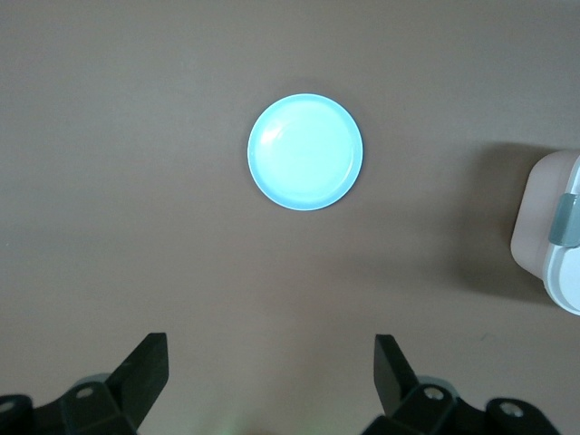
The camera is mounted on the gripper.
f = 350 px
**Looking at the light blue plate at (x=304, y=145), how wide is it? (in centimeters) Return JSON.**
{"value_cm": 18.6}

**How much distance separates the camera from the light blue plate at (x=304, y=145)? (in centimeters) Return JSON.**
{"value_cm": 57.4}

